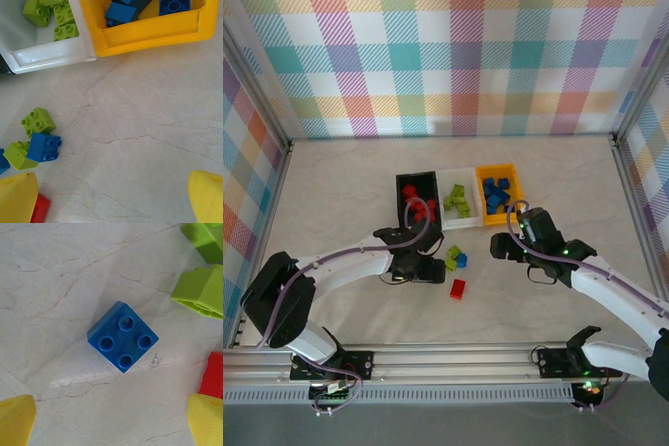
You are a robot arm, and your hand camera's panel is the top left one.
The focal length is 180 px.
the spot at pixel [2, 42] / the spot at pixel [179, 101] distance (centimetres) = 22
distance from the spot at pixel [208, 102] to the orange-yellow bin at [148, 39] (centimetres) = 9
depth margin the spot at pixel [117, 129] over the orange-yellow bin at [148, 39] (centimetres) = 3
